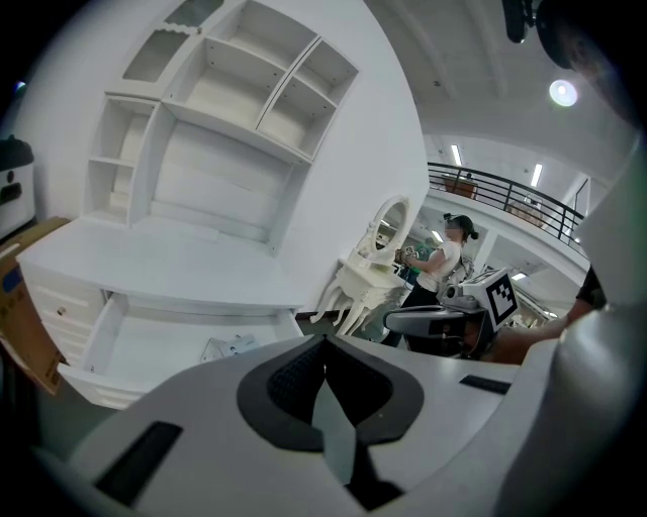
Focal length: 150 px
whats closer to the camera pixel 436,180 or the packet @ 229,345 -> packet @ 229,345
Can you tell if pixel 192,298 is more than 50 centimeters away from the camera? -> no
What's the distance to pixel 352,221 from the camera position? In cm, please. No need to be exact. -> 128
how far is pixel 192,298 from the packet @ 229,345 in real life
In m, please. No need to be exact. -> 0.17
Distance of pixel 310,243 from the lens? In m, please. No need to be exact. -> 1.16
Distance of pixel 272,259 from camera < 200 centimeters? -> yes
